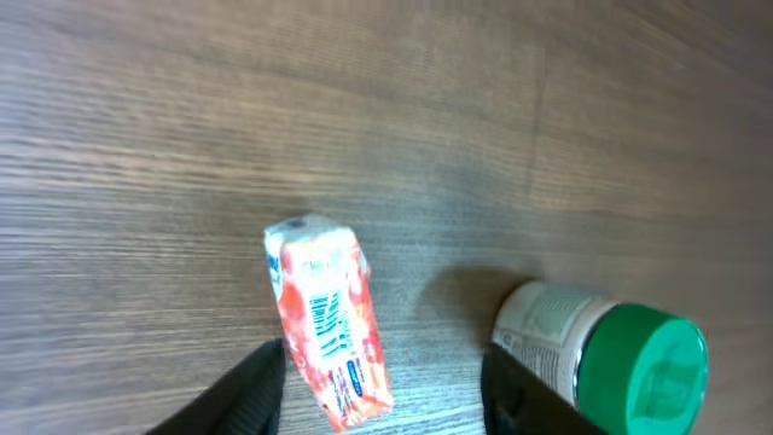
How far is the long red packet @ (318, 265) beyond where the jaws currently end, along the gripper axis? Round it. 3 cm
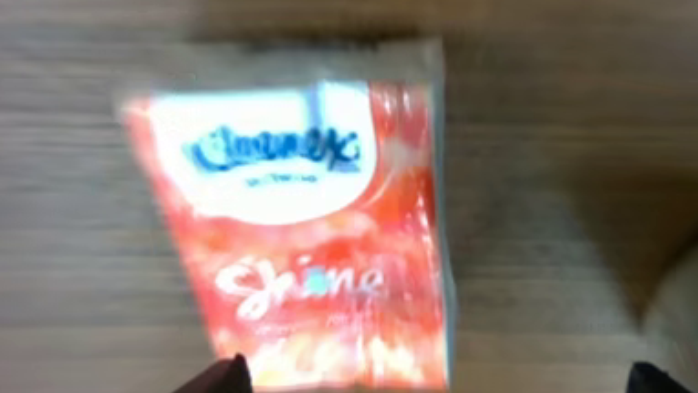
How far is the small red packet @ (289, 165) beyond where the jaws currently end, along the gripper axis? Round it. 2 cm
